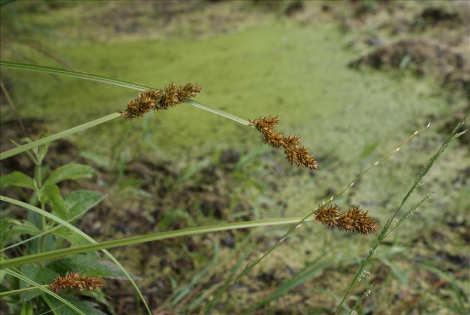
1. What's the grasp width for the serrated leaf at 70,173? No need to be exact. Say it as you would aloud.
one centimetre
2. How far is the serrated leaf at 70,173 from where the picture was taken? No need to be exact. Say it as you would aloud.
forty-seven centimetres
